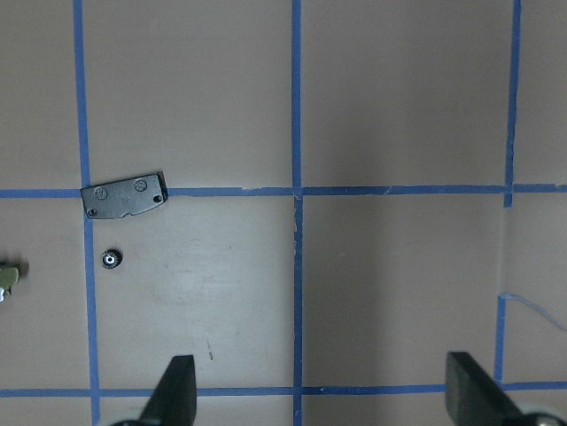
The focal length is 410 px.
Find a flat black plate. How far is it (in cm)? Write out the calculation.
Location: (125, 194)
Edges: (83, 207), (166, 188)
Span in pixels = sqrt((166 - 83)**2 + (207 - 188)**2) = 85 px
Physical span ~ 9.3 cm
Distance = focal length * physical span / span in pixels = 410 * 9.3 / 85 = 44.9 cm
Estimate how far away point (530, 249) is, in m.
0.480
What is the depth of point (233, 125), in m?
0.461
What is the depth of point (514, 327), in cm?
48.9
